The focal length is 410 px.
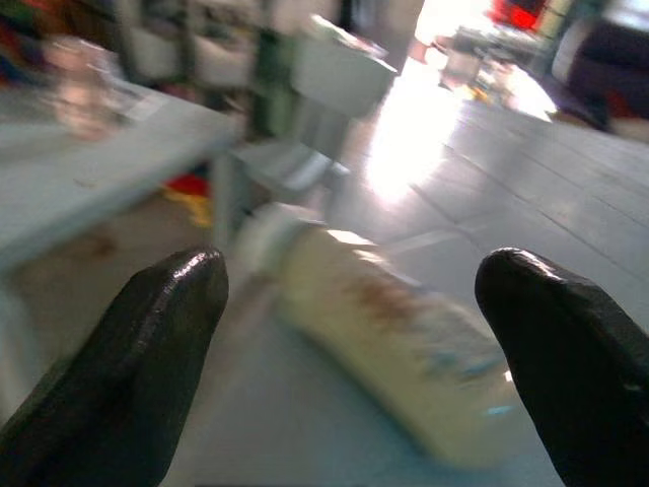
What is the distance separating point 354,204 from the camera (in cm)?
31.3

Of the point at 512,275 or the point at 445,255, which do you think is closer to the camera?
the point at 512,275

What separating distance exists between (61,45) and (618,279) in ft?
3.180

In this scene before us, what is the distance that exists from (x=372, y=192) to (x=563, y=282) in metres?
0.263

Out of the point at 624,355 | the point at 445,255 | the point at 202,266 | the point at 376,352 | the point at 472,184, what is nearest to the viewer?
the point at 624,355

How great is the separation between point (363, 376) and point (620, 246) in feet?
1.022

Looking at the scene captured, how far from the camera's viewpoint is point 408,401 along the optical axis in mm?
155

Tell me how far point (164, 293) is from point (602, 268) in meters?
0.349

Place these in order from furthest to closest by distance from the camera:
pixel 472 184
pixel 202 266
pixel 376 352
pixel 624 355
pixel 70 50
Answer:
pixel 70 50 → pixel 472 184 → pixel 376 352 → pixel 202 266 → pixel 624 355

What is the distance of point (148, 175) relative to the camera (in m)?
0.828

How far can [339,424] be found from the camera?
165mm

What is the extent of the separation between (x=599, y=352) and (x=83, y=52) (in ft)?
3.213

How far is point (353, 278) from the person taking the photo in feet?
0.595

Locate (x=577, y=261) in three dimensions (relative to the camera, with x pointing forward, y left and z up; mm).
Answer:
(321, -197, -13)

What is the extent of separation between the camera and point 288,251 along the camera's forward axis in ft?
0.644

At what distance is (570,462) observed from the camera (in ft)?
0.232

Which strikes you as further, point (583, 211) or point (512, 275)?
point (583, 211)

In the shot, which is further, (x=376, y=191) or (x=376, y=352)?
(x=376, y=191)

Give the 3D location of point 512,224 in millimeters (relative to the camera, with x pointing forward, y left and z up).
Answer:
(346, -157, 17)

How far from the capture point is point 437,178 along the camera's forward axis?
15.36 inches

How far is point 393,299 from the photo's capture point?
170 mm

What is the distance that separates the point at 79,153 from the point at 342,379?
2.841ft

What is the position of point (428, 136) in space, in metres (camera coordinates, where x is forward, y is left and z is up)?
(0.483, -0.120, 0.127)
